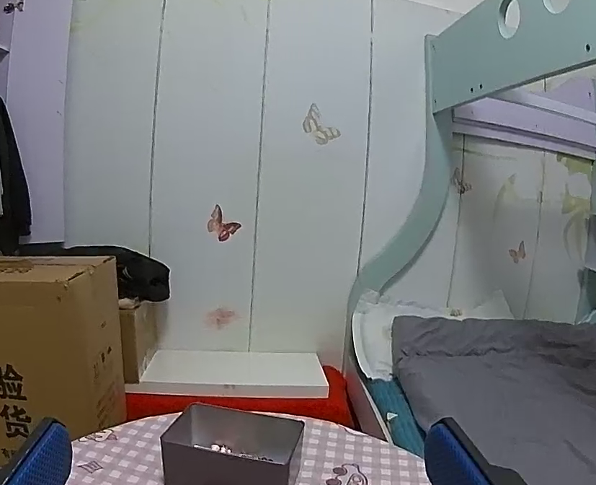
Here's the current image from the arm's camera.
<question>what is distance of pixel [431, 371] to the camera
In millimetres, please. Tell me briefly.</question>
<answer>The camera sees pixel [431, 371] at a depth of 1256 millimetres.</answer>
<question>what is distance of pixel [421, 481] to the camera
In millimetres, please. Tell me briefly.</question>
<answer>The camera sees pixel [421, 481] at a depth of 468 millimetres.</answer>
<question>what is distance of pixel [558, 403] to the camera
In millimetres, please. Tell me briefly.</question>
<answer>The camera sees pixel [558, 403] at a depth of 1037 millimetres.</answer>
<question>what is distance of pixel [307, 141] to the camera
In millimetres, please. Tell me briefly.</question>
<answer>The camera sees pixel [307, 141] at a depth of 1617 millimetres.</answer>
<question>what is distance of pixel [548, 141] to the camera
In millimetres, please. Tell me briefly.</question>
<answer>The camera sees pixel [548, 141] at a depth of 1676 millimetres.</answer>
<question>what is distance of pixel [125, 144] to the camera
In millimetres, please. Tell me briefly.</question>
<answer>The camera sees pixel [125, 144] at a depth of 1549 millimetres.</answer>
